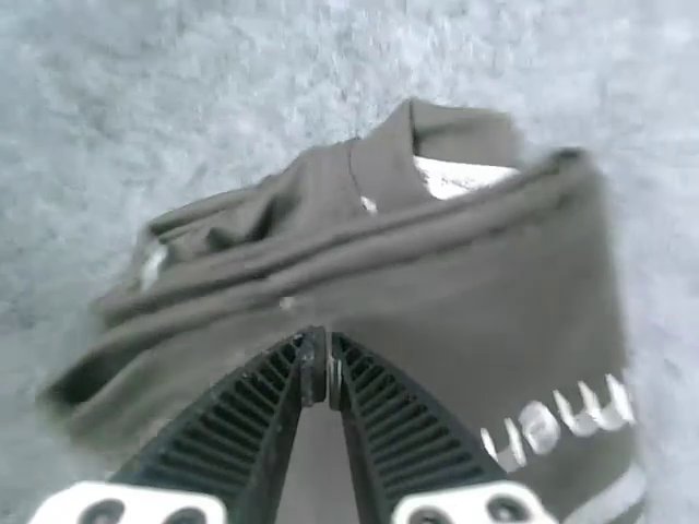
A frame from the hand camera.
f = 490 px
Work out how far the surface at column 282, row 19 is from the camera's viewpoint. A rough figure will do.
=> 0.15 m, roughly.
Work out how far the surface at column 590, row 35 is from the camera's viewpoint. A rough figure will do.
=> 0.16 m, roughly.
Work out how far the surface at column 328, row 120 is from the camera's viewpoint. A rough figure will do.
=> 0.16 m, roughly.
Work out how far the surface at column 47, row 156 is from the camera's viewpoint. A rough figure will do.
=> 0.15 m, roughly.
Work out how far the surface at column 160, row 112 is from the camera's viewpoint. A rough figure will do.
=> 0.15 m, roughly.
